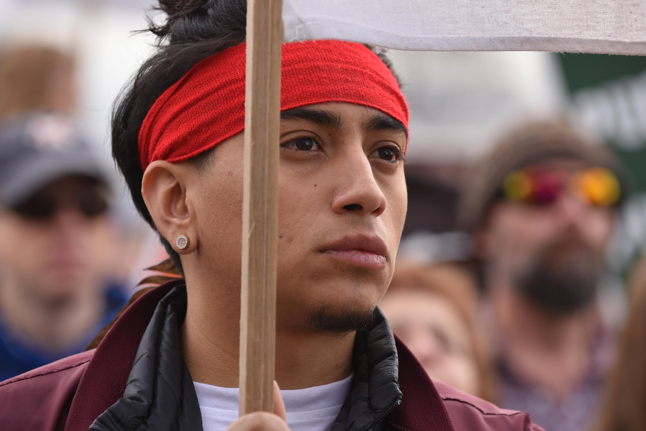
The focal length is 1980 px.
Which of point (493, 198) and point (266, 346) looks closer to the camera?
point (266, 346)

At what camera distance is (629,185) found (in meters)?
11.6

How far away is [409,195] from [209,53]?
12.6 m

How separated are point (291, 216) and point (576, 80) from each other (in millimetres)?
10492

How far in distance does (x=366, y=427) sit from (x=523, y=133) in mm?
6971

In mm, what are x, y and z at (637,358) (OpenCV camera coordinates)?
(1392, 633, 8752)

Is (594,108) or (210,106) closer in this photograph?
(210,106)

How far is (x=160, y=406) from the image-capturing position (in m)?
4.54

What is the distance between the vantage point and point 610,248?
1169cm

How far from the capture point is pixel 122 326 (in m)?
5.03

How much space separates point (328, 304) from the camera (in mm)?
4498

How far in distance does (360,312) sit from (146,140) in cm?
104

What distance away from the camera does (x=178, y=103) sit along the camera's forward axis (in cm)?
507

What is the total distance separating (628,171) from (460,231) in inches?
96.4

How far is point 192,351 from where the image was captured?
16.5 ft

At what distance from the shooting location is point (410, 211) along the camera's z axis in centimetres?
1699

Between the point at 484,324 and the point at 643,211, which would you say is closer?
the point at 484,324

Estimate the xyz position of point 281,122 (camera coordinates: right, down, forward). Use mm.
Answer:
(-99, -219, 4666)

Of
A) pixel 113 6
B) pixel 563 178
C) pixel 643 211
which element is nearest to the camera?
pixel 563 178

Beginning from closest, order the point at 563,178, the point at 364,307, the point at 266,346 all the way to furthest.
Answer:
the point at 266,346 < the point at 364,307 < the point at 563,178

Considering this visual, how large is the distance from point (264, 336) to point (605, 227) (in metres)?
7.52

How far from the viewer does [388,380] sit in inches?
190

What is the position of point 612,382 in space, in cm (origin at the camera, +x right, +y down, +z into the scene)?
(129, 74, 883)
